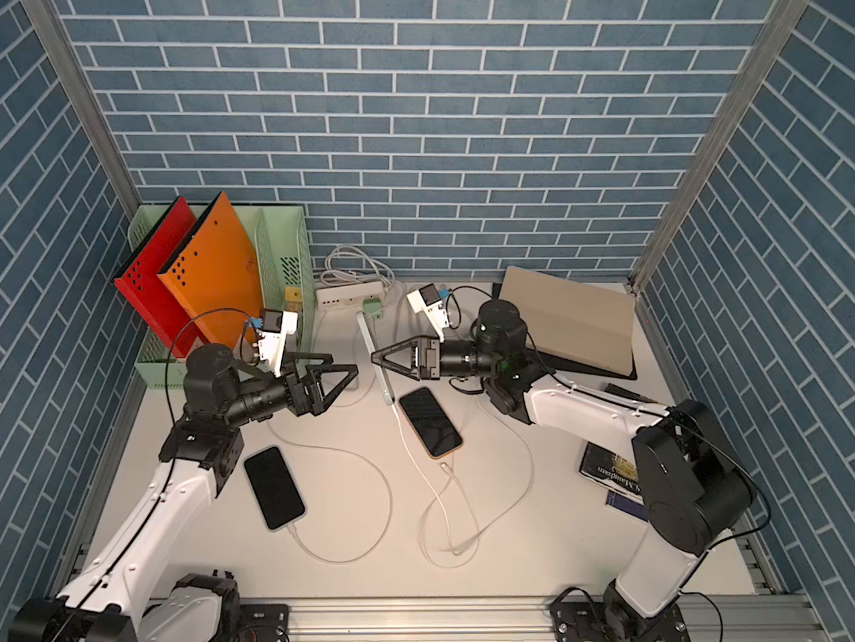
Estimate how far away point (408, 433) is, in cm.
97.5
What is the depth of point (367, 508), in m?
0.85
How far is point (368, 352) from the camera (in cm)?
73.6
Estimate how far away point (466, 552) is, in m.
0.80
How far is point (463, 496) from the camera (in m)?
0.89
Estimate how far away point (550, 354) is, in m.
1.09
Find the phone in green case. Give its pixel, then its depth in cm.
(274, 491), 87.1 cm
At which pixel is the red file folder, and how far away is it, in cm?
(140, 283), 84.3 cm
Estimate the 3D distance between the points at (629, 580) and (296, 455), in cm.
57.9
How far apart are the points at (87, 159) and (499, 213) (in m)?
0.85
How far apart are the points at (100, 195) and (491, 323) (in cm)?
82.0
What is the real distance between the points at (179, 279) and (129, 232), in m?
0.20
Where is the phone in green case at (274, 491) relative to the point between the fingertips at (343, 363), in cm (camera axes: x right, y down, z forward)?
-13.3, 23.7, 13.4
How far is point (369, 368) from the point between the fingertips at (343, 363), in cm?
3.9
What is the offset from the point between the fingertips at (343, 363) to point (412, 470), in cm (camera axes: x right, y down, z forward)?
10.3, 16.5, 2.0
